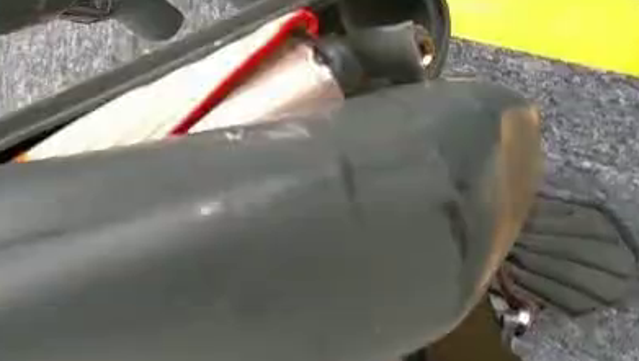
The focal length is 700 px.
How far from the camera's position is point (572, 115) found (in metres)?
0.63

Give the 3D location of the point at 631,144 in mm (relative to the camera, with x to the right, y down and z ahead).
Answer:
(262, -31, 610)

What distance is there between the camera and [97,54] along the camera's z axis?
2.780ft

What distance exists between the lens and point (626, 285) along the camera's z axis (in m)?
0.62

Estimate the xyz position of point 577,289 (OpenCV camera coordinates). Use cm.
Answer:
(22.6, 9.6, 64.0)

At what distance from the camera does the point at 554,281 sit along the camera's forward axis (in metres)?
0.65

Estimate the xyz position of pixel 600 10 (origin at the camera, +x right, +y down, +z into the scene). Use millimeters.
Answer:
(236, -145, 605)

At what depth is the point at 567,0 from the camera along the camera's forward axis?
616mm

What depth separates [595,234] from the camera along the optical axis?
0.63 m

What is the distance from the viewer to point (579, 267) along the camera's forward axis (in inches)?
25.02

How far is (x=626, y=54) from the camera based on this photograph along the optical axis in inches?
23.67

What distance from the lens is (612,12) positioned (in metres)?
0.60
